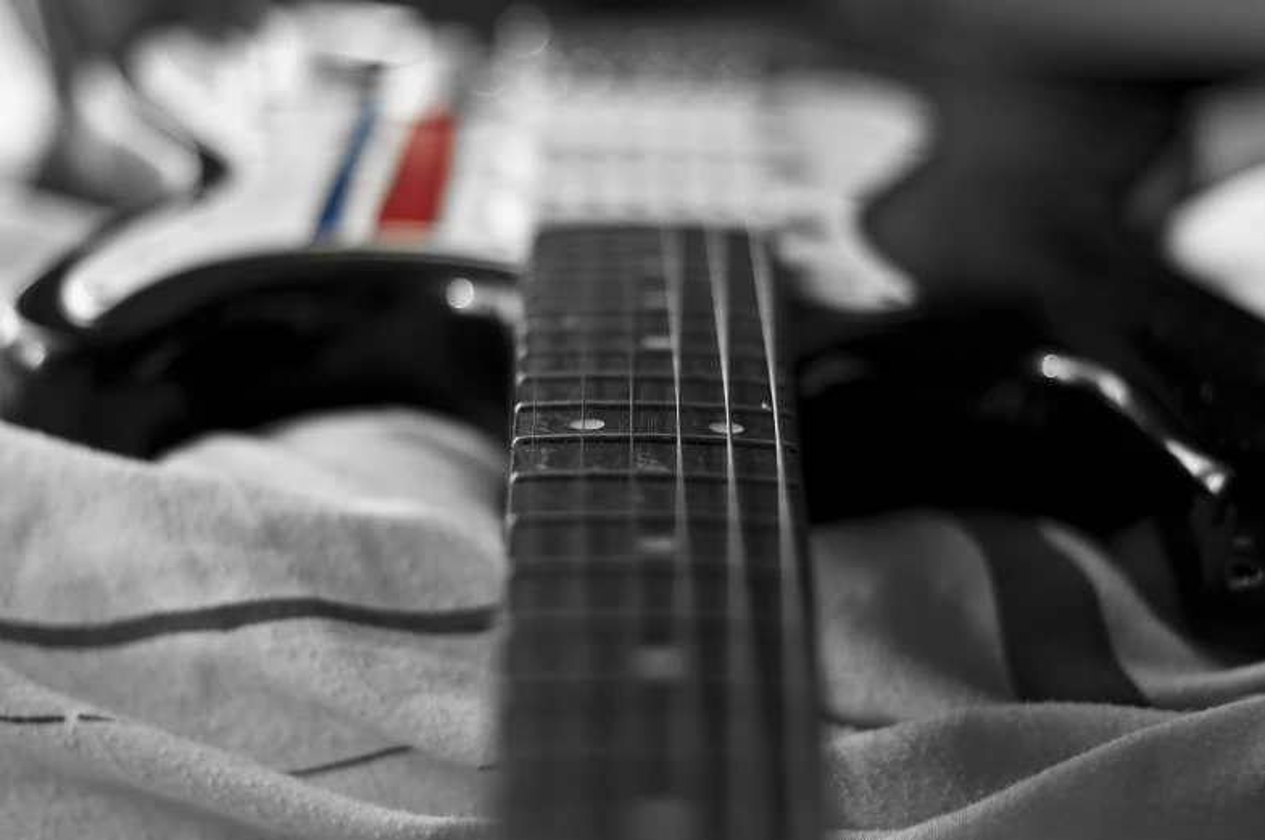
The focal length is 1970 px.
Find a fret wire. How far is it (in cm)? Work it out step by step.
Position in the image: (642, 476)
Opposite edges: (510, 476), (796, 482)
Span in pixels = √((796 - 510)² + (482 - 476)²) = 286 px
Physical span ≈ 5.1 cm
Depth = focal length · physical span / span in pixels = 1970 · 5.1 / 286 = 35.1 cm
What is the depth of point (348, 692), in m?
0.362
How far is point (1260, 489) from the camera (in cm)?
38.5
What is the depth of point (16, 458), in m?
0.384
